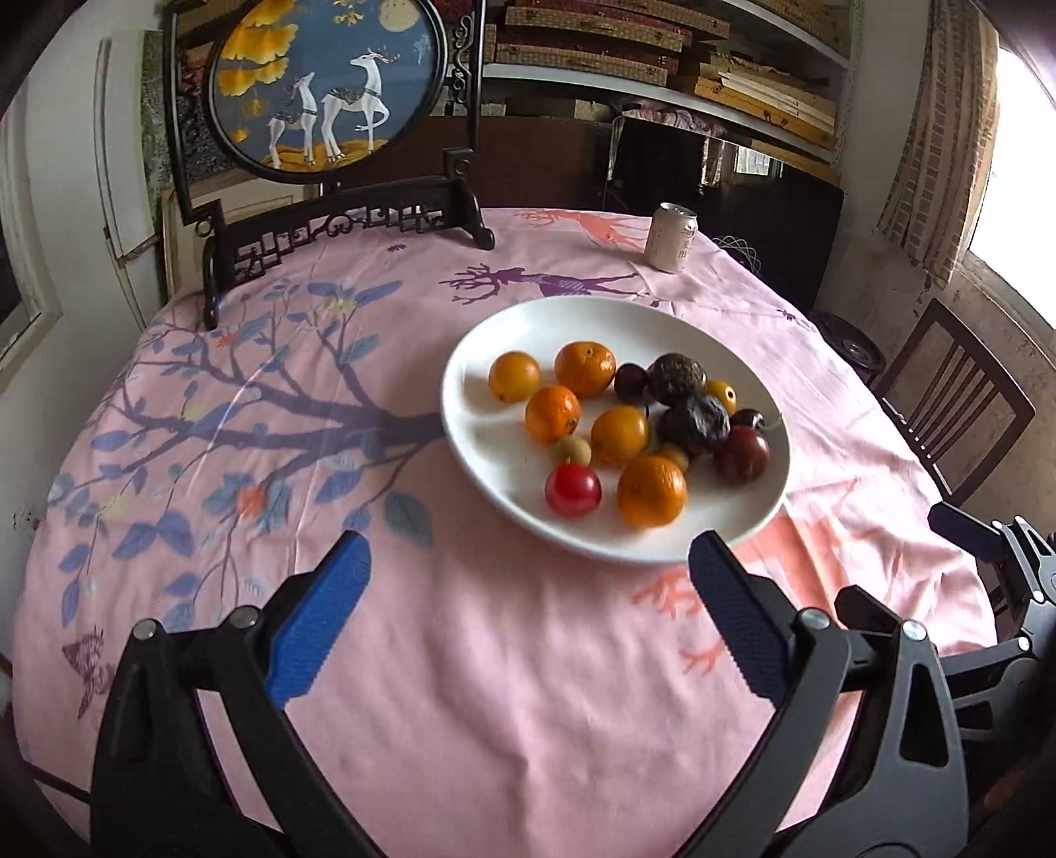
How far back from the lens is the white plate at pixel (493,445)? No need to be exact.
Approx. 26 cm.
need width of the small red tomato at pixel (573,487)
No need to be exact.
Approx. 3 cm.
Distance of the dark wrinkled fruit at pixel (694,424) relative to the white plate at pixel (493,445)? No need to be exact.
Approx. 13 cm.
